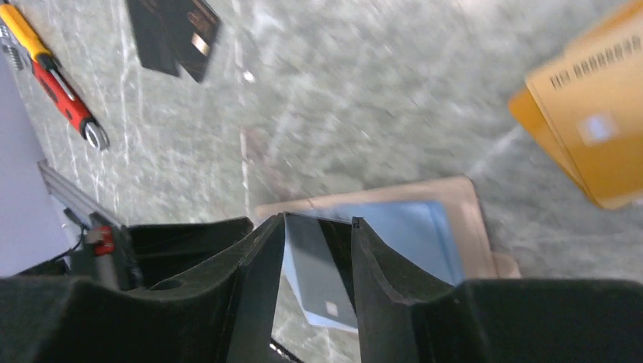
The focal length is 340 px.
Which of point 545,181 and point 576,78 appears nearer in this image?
point 576,78

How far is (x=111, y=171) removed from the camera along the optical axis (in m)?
0.426

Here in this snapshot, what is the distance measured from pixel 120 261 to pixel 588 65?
218 mm

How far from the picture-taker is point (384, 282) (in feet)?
0.246

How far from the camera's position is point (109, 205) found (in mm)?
481

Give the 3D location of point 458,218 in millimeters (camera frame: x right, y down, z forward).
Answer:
(68, 18, 165)

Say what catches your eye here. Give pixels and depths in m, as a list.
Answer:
- thin black card (174,29): 0.238 m
- red-and-yellow-handled screwdriver (52,73): 0.383 m
- flat orange card (606,127): 0.113 m

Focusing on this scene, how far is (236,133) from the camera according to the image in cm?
24.4

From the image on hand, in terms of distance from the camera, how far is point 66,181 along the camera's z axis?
1.856 ft

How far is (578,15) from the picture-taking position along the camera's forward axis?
0.110 meters

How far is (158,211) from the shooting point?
387 mm

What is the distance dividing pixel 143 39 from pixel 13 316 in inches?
11.39

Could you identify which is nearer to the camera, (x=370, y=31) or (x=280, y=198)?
(x=370, y=31)

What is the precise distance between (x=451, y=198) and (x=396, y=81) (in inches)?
2.48

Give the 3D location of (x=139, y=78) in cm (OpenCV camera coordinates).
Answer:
(-16.0, -9.0, 29.6)

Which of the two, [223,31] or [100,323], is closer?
[100,323]

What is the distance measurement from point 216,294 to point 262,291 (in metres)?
0.037

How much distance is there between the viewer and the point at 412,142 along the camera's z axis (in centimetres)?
16.4
